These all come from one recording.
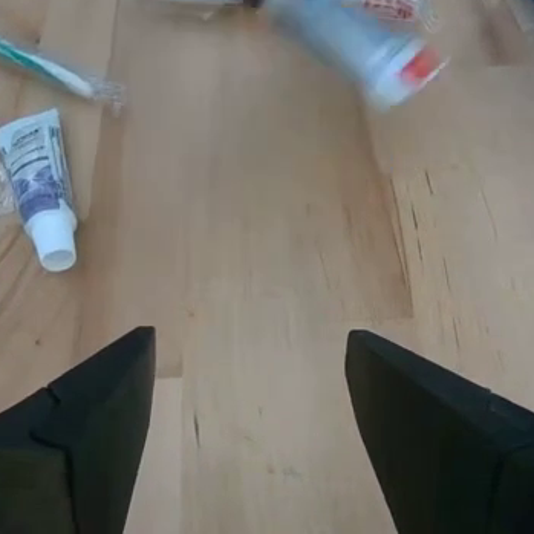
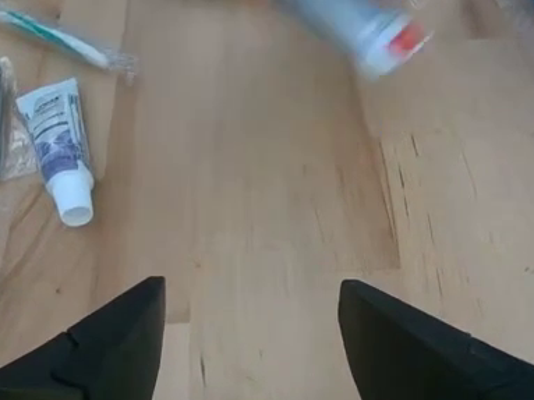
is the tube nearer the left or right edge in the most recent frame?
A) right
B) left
B)
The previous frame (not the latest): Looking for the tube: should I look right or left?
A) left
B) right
A)
